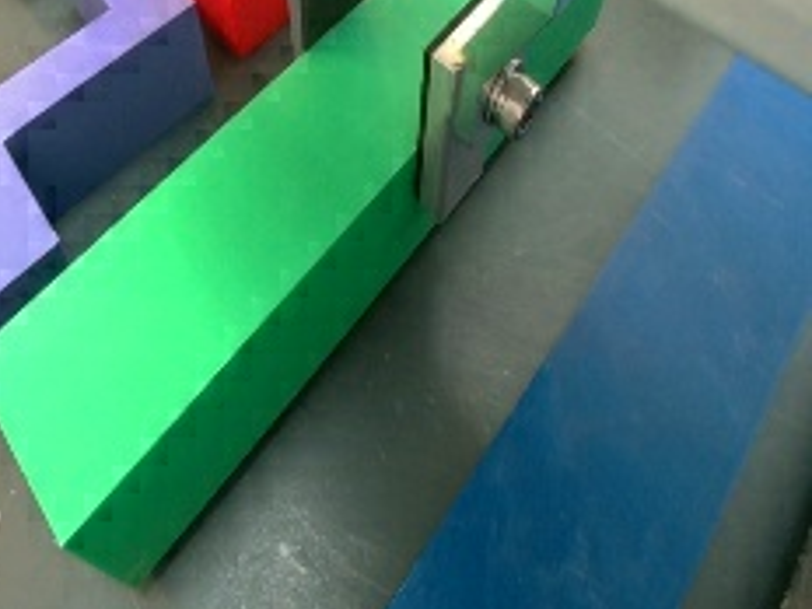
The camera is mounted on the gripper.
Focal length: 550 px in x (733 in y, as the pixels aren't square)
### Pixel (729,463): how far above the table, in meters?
around 0.037 m

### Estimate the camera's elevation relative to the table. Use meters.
around 0.141 m

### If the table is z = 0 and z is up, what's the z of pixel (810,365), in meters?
around 0.000 m

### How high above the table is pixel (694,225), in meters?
around 0.037 m

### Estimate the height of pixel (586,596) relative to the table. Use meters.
around 0.037 m

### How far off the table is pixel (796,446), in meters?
around 0.000 m

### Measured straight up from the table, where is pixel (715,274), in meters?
around 0.037 m

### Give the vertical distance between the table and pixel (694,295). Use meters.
around 0.037 m

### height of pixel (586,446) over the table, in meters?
around 0.037 m

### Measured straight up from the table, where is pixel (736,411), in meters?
around 0.037 m

